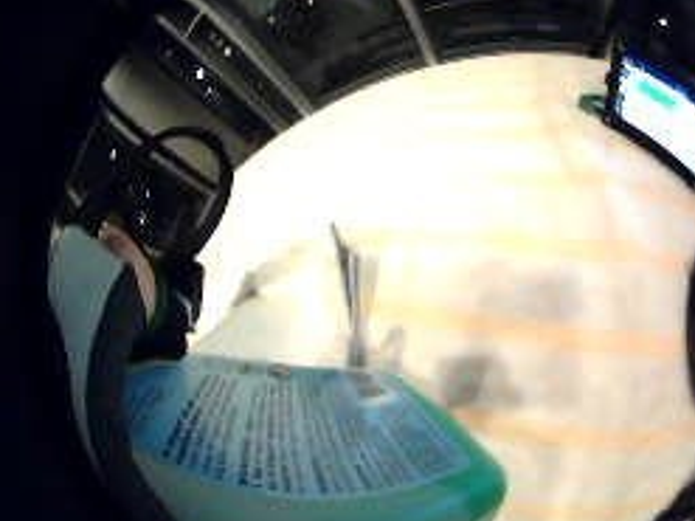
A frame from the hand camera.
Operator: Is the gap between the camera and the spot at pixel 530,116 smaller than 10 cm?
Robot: no
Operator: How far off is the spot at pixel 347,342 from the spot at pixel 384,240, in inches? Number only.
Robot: 3.8
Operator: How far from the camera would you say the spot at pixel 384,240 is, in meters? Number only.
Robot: 0.210
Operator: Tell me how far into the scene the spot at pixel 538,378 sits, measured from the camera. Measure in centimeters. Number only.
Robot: 9.4
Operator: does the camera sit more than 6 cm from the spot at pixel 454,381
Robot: yes
